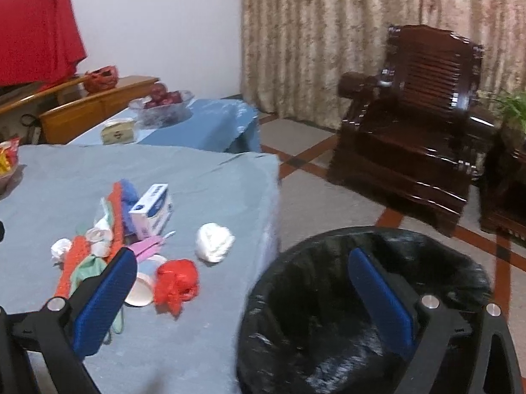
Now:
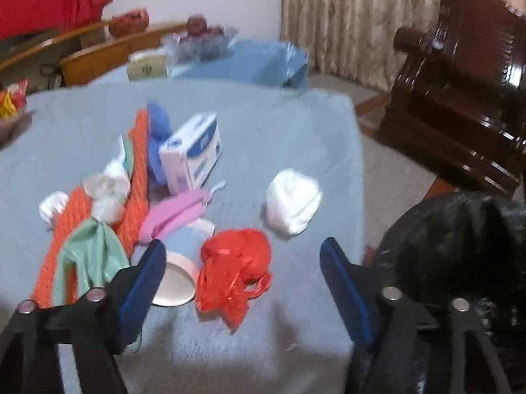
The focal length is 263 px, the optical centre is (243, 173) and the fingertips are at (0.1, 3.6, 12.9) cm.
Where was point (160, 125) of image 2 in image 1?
[129, 194]
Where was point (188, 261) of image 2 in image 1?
[149, 278]
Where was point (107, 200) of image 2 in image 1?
[100, 243]
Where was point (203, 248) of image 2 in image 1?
[157, 271]
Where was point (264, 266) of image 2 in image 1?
[193, 282]
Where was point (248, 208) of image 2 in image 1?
[187, 247]
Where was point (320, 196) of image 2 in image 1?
[232, 238]
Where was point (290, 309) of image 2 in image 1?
[209, 306]
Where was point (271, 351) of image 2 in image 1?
[197, 329]
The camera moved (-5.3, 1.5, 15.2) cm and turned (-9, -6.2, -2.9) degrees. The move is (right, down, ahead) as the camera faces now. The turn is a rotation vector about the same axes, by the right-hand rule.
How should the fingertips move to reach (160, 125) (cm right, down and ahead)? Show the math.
Same point in image 1: (129, 194)
Lens distortion: too large to triangulate
Estimated depth ≈ 27.9 cm
Right of the camera ≈ -9.2 cm
Down from the camera ≈ -5.3 cm
From the fingertips = (right, down, depth) - fingertips = (-9.2, -5.3, 27.9) - (0.1, 3.6, 12.9) = (-9.3, -8.9, 15.0) cm
Between the fingers? no
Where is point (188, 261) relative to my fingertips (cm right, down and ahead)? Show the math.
Same point in image 1: (149, 278)
Lens distortion: too large to triangulate
Estimated depth ≈ 18.6 cm
Right of the camera ≈ -4.1 cm
Down from the camera ≈ 6.6 cm
From the fingertips = (right, down, depth) - fingertips = (-4.1, 6.6, 18.6) - (0.1, 3.6, 12.9) = (-4.2, 3.0, 5.7) cm
Between the fingers? no
